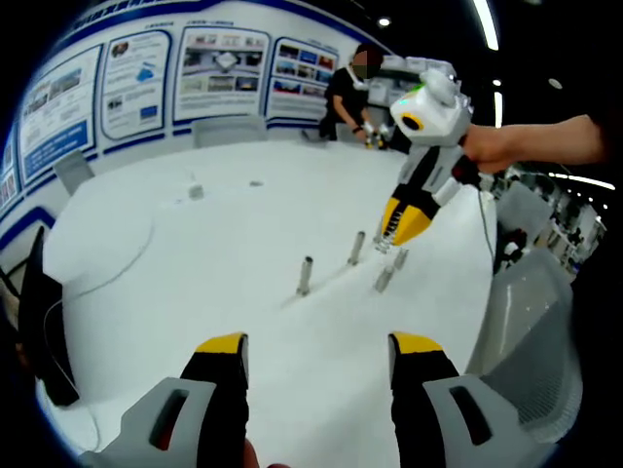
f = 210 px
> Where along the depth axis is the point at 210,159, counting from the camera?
approximately 69.0 centimetres
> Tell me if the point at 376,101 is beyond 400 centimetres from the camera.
no
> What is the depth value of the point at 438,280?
approximately 32.3 centimetres
